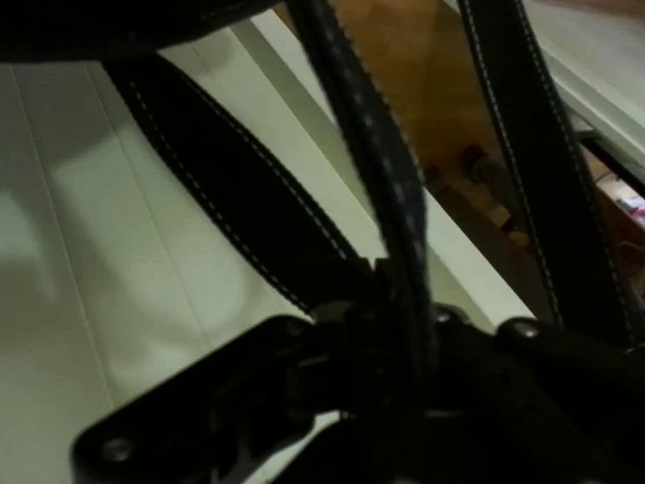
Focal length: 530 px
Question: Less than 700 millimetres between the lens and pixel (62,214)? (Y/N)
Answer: Y.

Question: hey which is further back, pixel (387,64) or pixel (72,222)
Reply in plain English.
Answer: Pixel (387,64) sits farther back.

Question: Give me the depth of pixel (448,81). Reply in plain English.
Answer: Maybe 1994 millimetres.

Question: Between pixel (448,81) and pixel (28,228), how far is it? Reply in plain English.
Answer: I'd say 1807 millimetres.

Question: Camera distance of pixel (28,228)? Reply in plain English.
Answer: Close to 440 millimetres.

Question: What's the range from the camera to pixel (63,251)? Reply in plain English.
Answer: Somewhere near 439 millimetres.

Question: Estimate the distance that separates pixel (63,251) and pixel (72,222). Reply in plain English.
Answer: It's about 36 millimetres.

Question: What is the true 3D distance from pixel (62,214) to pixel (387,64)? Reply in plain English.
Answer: About 1475 millimetres apart.

